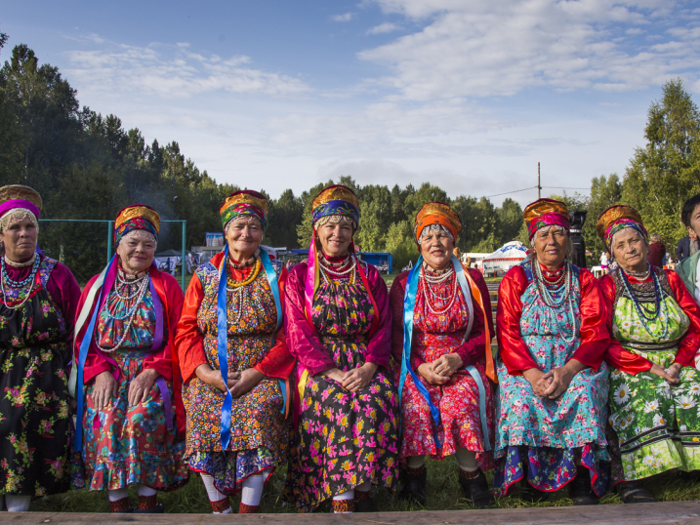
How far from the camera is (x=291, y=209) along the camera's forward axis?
7211 centimetres

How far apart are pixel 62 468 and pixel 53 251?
1613 centimetres

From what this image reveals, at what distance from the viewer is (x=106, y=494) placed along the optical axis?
3625mm

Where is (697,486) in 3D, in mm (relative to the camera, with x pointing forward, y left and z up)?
(3283, -2154, -1387)

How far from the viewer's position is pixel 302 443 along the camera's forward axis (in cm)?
308

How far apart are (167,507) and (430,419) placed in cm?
174

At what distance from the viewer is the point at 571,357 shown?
3.21 m

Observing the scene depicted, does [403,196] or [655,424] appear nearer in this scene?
[655,424]

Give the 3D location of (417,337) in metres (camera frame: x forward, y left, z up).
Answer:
(3.44, -0.44, -0.48)

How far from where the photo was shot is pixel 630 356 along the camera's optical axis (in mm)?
3269

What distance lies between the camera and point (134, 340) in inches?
127

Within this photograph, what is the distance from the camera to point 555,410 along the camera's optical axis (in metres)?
3.05

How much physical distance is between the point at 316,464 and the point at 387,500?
0.60 metres

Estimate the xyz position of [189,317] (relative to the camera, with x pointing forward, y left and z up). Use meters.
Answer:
(3.27, 0.98, -0.33)

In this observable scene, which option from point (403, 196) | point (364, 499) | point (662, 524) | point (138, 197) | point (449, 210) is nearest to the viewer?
point (662, 524)

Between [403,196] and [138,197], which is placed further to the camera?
[403,196]

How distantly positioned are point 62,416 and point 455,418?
230 centimetres

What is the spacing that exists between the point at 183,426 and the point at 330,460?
94 cm

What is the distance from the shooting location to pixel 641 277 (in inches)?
136

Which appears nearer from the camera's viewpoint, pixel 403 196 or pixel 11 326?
pixel 11 326

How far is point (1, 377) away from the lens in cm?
314

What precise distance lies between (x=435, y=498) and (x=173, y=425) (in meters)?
1.67

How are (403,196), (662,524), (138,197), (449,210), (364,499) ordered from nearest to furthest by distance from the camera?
(662,524)
(364,499)
(449,210)
(138,197)
(403,196)
